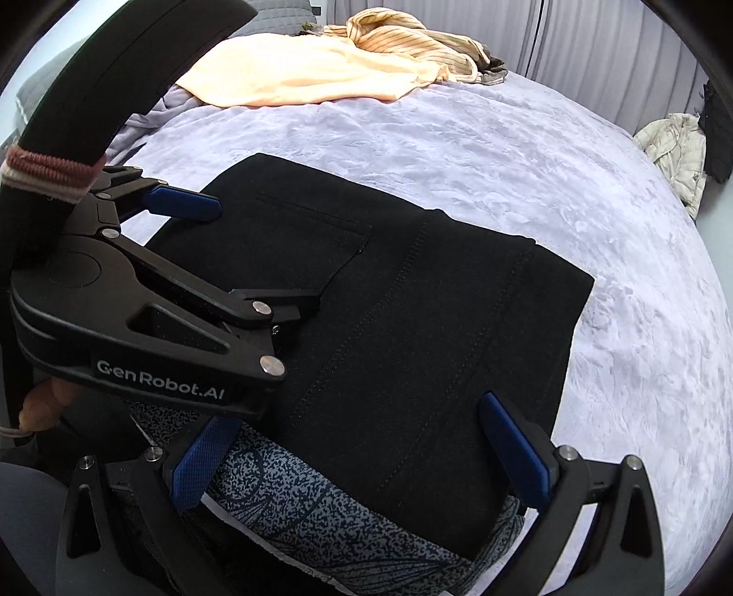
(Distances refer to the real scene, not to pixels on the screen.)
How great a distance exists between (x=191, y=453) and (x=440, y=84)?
2.423ft

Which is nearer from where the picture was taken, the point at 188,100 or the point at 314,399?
the point at 314,399

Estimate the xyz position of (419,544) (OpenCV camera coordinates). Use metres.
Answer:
(0.021, 0.086, 0.075)

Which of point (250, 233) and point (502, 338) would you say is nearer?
point (502, 338)

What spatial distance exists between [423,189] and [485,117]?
0.898 ft

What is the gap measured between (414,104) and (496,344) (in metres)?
0.442

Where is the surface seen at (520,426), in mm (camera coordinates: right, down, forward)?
(53, 39, 78)

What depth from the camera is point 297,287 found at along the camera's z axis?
0.443ft

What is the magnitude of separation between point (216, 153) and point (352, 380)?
0.369 meters

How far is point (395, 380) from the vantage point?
0.368 feet

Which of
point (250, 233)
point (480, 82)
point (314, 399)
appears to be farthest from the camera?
point (480, 82)

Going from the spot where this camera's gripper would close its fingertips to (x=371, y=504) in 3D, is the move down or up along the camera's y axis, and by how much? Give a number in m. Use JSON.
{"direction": "down", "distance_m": 0.034}

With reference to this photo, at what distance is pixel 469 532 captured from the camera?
0.249ft

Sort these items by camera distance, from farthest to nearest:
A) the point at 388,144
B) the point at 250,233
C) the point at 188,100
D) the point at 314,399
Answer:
the point at 188,100, the point at 388,144, the point at 250,233, the point at 314,399

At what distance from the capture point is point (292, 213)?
0.159m

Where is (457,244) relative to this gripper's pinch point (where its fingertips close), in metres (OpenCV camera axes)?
(0.050, -0.072, 0.013)

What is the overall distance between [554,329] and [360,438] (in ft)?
0.344

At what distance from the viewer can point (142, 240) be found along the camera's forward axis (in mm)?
206

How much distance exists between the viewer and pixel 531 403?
102mm

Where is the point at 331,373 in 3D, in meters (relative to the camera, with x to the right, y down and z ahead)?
(-0.013, 0.026, 0.115)

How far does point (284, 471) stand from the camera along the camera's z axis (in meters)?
0.093

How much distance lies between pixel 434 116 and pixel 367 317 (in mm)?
387

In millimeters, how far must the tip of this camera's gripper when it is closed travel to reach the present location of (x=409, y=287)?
53

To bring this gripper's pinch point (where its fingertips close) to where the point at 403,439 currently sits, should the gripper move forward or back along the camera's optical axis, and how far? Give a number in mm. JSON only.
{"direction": "back", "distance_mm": 31}

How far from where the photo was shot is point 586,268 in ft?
0.655

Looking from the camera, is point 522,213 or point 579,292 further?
point 522,213

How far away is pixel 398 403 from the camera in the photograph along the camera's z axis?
107 mm
